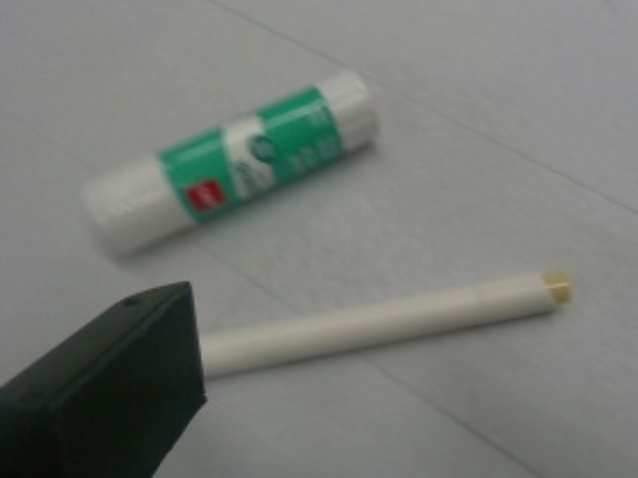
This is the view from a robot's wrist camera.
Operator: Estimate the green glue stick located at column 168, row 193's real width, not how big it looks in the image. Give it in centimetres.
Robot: approx. 2.5 cm
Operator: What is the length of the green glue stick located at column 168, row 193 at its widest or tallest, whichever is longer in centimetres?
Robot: approx. 9.6 cm
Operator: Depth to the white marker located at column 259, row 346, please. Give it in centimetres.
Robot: approx. 15.2 cm
